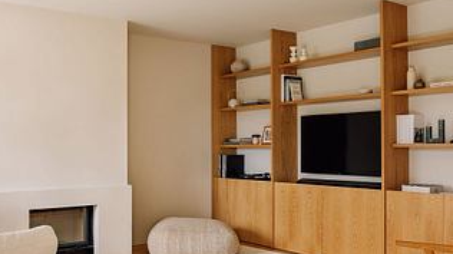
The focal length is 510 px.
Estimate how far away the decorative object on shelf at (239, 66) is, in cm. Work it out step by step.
Opposite edges: (230, 65), (249, 65)
True span ≈ 25.1 cm
Span in pixels = 249 - 230 = 19 px
Depth = focal length × true span / span in pixels = 510 × 25.1 / 19 = 673.7 cm
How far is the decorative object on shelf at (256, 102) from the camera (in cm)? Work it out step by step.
Opposite edges: (240, 103), (269, 101)
True span ≈ 37.3 cm
Span in pixels = √((269 - 240)² + (103 - 101)²) = 29 px
Depth = focal length × true span / span in pixels = 510 × 37.3 / 29 = 656.0 cm
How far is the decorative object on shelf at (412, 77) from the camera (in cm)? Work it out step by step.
Opposite edges: (412, 65), (412, 89)
True span ≈ 21.6 cm
Span in pixels = 89 - 65 = 24 px
Depth = focal length × true span / span in pixels = 510 × 21.6 / 24 = 459.0 cm
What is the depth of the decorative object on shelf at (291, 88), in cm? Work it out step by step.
Opposite edges: (291, 74), (291, 101)
True span ≈ 31.4 cm
Span in pixels = 101 - 74 = 27 px
Depth = focal length × true span / span in pixels = 510 × 31.4 / 27 = 593.1 cm
